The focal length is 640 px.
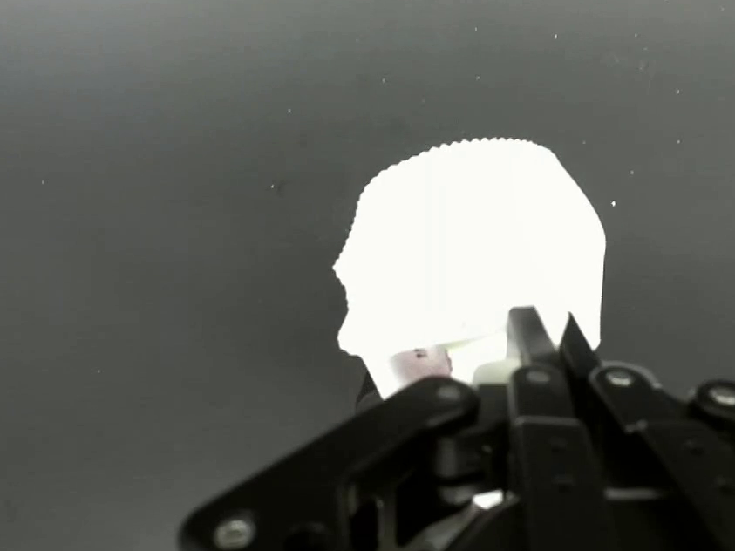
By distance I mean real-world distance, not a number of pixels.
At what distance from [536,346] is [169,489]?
46.8cm

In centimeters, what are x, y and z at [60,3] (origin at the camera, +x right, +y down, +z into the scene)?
(-19.3, -17.2, 42.8)

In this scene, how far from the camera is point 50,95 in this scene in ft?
1.47

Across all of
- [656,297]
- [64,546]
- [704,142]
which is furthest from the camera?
[64,546]

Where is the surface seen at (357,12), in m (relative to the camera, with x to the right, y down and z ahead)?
(-0.006, -0.165, 0.405)

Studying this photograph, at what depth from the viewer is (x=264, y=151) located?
1.444ft

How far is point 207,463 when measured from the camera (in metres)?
0.52

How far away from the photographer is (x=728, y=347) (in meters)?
0.44

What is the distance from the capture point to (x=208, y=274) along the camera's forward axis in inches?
18.64

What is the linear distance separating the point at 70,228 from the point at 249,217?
0.425ft

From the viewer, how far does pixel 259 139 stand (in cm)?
43.8

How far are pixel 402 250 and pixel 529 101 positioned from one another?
10.04 inches

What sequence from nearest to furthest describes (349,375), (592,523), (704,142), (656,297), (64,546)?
(592,523) < (704,142) < (656,297) < (349,375) < (64,546)

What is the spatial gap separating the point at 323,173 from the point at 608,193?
0.19 m

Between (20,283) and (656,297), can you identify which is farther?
(20,283)

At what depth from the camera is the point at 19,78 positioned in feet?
1.47

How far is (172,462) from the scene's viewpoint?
52.8 centimetres

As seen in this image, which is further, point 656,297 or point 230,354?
point 230,354

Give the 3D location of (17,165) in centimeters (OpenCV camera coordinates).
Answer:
(-23.9, -7.6, 46.6)

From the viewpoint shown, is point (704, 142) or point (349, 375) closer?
point (704, 142)

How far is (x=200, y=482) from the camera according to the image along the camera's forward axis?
1.743 ft

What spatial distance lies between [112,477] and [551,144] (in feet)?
1.41

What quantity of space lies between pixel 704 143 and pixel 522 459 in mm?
383
